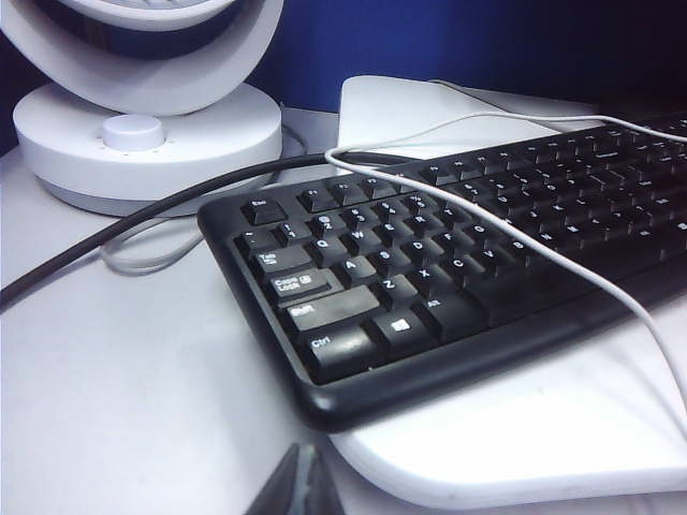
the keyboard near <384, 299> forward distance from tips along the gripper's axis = 10.4 centimetres
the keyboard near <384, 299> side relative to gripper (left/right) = right
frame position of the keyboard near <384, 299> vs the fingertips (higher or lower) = higher
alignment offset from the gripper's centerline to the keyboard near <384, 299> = 2.2 centimetres right, then 3.4 centimetres down
